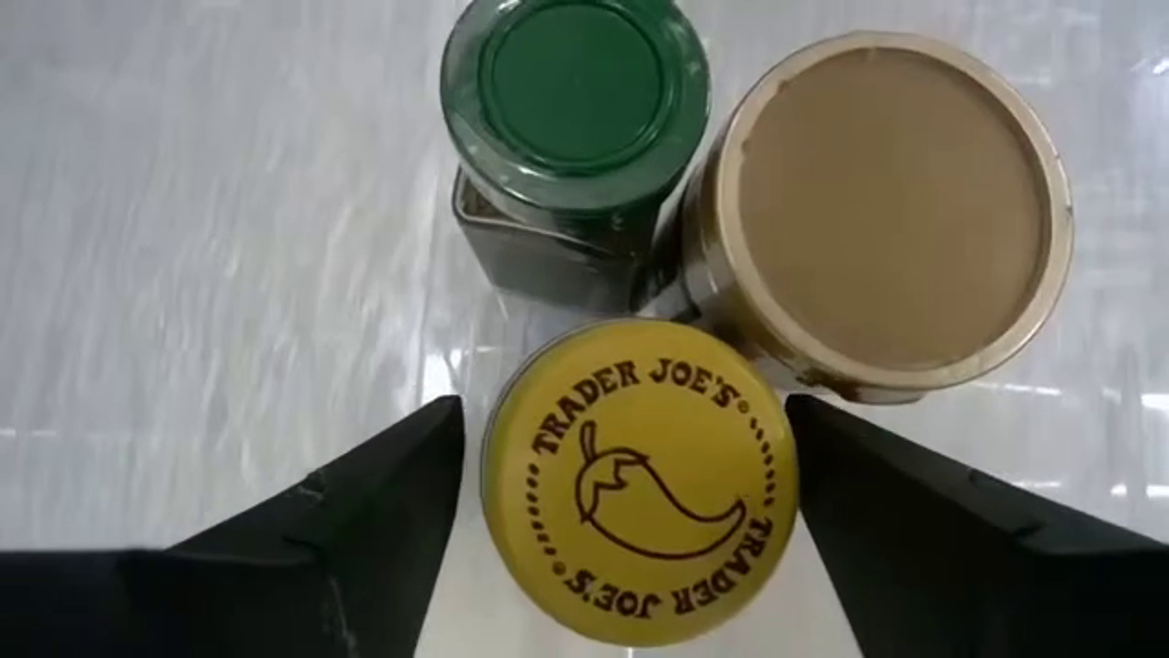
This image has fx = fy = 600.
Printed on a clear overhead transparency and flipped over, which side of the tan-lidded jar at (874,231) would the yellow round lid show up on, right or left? Right.
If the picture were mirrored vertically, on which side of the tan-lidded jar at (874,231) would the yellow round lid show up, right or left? Left.
